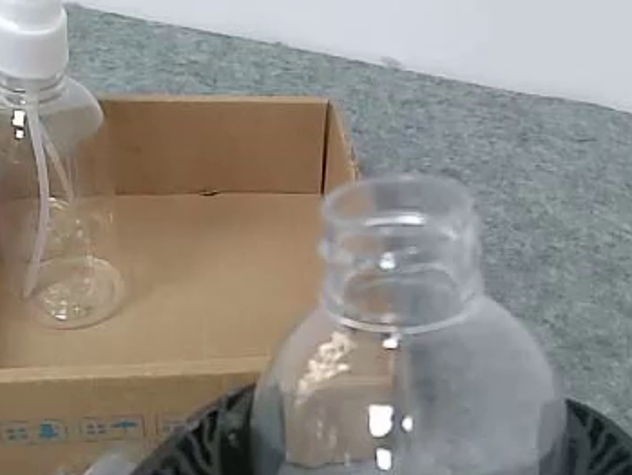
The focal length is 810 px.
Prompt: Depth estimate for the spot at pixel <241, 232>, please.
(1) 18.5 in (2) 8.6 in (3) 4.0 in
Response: 1

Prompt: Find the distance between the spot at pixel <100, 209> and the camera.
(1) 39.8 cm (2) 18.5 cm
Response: 1

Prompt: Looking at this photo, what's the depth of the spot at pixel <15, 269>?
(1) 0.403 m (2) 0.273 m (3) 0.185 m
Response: 1

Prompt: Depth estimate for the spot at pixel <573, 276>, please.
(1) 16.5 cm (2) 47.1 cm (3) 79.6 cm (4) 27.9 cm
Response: 2

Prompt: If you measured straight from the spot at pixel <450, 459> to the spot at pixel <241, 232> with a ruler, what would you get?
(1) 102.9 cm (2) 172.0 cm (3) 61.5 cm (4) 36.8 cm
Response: 4

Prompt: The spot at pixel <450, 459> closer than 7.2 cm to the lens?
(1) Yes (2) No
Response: 2

